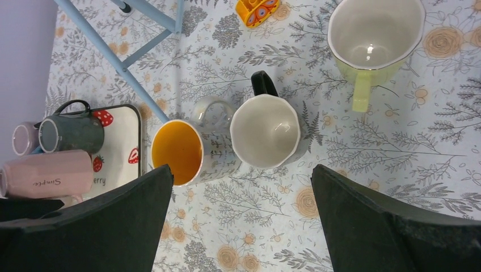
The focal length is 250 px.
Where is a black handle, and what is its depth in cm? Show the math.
Position in the image: (262, 84)
Edges: (260, 70), (266, 94)
Size in the image = sqrt((266 - 260)^2 + (94 - 70)^2) = 25 px
Actual size: about 3.0 cm
Distance from the camera = focal length * actual size / size in the image = 250 * 3.0 / 25 = 30.0 cm
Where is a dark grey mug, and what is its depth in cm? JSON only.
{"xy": [69, 131], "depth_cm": 48.2}
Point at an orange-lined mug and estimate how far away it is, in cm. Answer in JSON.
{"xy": [191, 143], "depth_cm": 37.9}
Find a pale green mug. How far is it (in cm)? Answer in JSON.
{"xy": [375, 30], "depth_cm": 32.9}
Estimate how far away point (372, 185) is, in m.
0.323
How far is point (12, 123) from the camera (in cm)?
64.6
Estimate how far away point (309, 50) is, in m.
0.367
